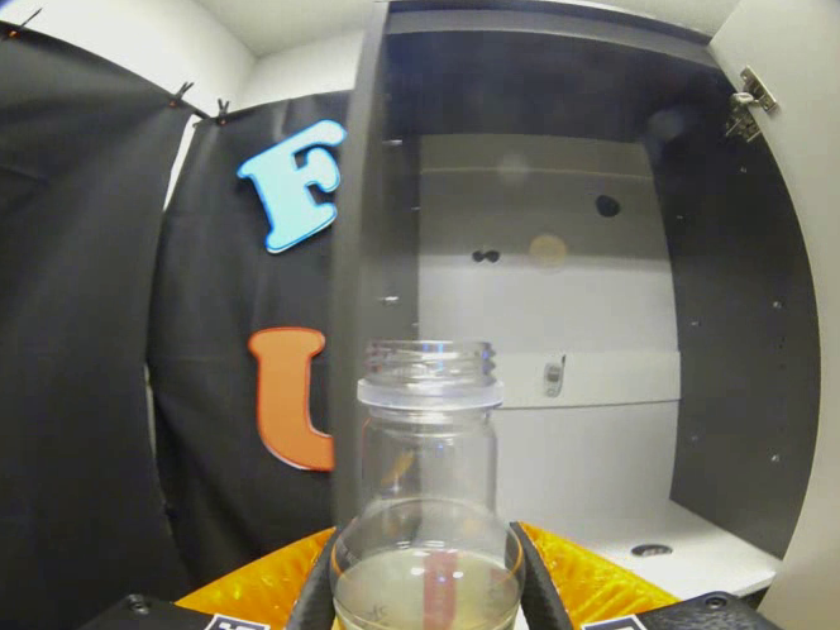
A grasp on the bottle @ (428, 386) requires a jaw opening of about 0.03 m.
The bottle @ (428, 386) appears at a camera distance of 0.10 m.
